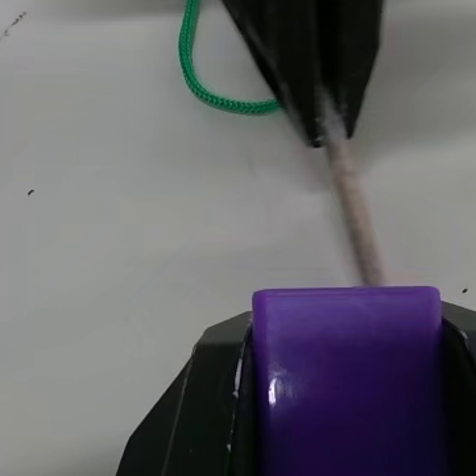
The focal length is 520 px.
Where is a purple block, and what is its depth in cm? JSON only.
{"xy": [347, 356], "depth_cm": 7.6}
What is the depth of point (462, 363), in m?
0.07
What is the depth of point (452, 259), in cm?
10.4
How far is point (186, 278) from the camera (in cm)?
10.6
